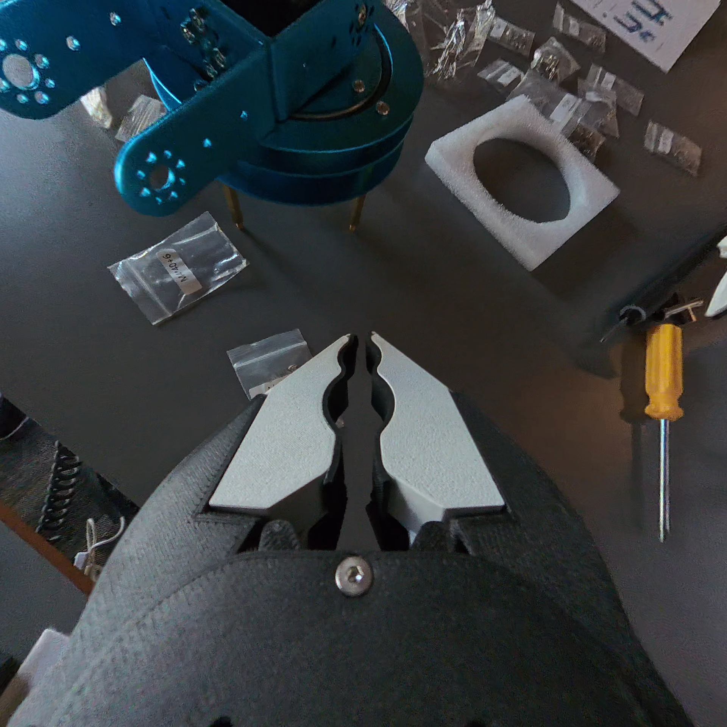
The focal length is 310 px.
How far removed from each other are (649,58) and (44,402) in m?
0.613

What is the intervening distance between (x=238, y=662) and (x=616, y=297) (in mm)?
296

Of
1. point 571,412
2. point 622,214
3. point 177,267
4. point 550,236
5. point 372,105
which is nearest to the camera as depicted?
point 372,105

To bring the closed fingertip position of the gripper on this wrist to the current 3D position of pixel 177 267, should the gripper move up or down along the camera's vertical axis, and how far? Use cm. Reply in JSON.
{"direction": "up", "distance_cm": 4.0}

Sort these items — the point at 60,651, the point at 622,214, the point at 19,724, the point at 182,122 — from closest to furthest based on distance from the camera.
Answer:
the point at 19,724 → the point at 182,122 → the point at 622,214 → the point at 60,651

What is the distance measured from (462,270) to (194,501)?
0.203m

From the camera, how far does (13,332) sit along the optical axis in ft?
0.489

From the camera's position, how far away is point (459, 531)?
6.0 cm

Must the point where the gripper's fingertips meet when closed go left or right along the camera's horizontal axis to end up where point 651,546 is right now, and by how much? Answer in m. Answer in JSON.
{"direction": "right", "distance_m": 0.172}

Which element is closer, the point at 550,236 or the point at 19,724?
the point at 19,724

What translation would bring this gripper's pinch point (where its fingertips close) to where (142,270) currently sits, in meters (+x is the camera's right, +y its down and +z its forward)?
(-0.121, -0.037, 0.015)

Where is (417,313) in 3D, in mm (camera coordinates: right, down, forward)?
(34, -32, 196)

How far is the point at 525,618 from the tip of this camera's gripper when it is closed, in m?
0.122

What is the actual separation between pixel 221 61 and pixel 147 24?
34 millimetres

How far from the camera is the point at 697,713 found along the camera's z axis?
16.1 centimetres

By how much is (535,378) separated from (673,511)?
0.384 ft

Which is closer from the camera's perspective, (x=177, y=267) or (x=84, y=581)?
(x=177, y=267)

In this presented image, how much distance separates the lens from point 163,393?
0.507ft

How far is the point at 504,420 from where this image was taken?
0.187 metres

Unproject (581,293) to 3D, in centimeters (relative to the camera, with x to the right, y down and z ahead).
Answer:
(16.1, -5.2, 22.6)

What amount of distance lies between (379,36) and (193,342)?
0.583 feet

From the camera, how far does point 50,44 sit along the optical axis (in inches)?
3.69

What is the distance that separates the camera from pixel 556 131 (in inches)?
9.86

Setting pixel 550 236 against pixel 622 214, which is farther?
pixel 622 214

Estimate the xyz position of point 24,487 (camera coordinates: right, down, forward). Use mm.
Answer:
(-1141, 417, 1027)

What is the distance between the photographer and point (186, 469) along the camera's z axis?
73 millimetres

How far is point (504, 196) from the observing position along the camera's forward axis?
0.238 m
